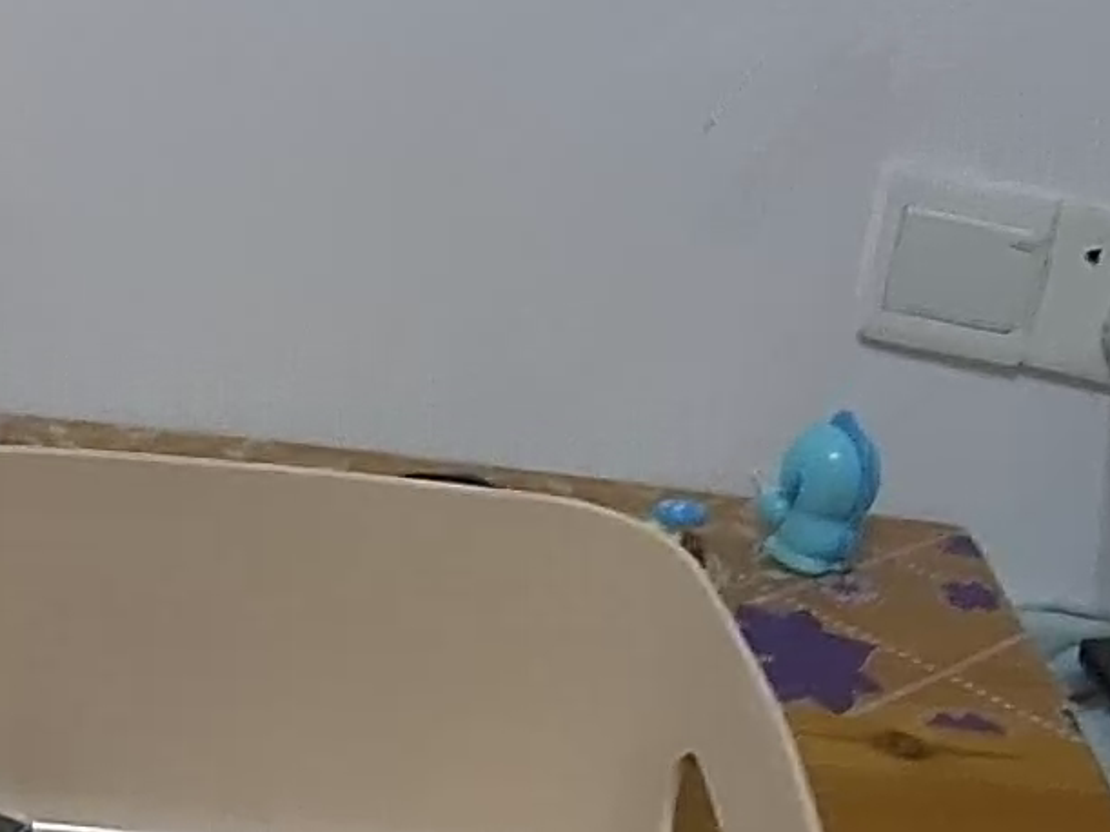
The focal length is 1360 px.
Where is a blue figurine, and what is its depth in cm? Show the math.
Pixel: (827, 487)
Edge pixels: (784, 568), (858, 420)
Size in the image = √((858 − 784)² + (568 − 420)²) = 165 px
Real size ≈ 7.5 cm
Depth = focal length × real size ÷ size in the image = 1360 × 7.5 ÷ 165 = 61.8 cm
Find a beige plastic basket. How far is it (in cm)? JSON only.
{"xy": [313, 725], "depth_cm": 37.5}
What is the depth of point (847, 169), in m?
0.60
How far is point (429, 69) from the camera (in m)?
0.59
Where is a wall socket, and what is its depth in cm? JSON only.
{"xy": [989, 273], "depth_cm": 61.3}
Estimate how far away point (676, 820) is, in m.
0.32
